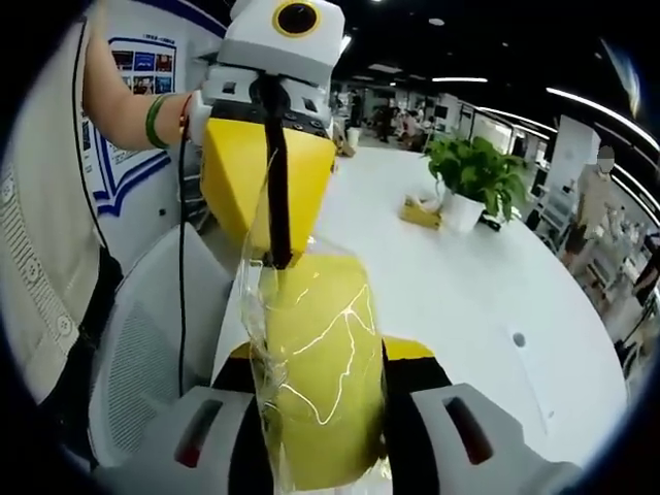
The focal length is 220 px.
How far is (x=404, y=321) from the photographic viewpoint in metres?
0.374

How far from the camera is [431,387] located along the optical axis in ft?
0.187

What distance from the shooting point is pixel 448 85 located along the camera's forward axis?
3.936 metres

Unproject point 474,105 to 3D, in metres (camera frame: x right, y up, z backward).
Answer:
(3.795, 3.665, -3.940)

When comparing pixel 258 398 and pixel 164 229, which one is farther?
pixel 164 229

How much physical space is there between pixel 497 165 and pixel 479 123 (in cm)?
588.6

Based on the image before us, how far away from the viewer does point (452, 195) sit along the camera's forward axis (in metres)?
0.591

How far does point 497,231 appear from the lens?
0.669 meters

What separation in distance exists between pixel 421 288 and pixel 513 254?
453 millimetres

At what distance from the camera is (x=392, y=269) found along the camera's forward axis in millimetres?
488

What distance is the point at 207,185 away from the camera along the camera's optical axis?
0.064 meters

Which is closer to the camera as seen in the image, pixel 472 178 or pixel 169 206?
pixel 472 178

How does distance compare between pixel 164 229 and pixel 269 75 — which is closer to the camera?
pixel 269 75

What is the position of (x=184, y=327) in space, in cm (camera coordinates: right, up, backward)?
(-25.4, -14.4, -29.3)

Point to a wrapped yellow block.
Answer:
(320, 361)

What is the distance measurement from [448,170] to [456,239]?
219mm

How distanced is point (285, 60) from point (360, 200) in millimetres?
693

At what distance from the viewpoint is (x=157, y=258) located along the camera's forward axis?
0.902ft
